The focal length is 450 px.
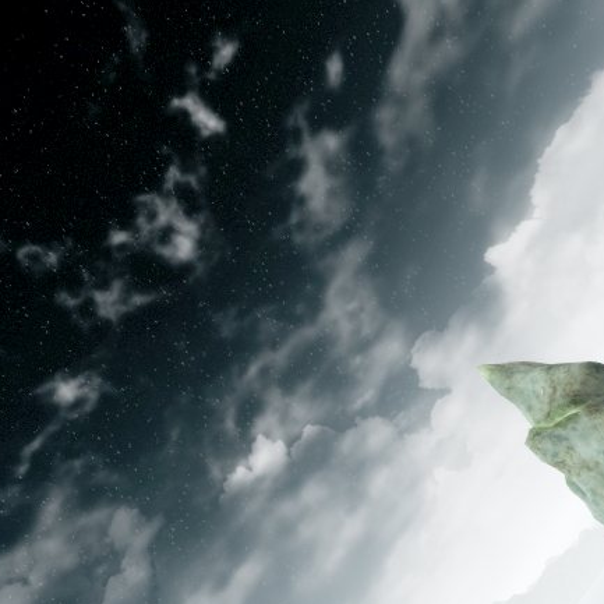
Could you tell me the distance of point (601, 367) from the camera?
39515 millimetres

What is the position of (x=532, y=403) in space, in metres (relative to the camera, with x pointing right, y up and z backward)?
(19.28, -8.29, -41.95)

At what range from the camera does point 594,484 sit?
3665 centimetres

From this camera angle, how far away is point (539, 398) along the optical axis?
4150 centimetres

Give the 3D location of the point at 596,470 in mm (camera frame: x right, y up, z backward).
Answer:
(21106, -11936, -36921)

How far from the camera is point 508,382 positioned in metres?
44.1

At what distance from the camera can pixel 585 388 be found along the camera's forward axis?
39321 mm

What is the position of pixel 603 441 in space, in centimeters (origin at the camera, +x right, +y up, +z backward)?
(2164, -981, -3683)

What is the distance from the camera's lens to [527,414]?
138 ft

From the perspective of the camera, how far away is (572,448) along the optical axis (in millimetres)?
38297

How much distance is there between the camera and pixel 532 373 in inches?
1685

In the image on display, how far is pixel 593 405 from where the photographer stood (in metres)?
38.3
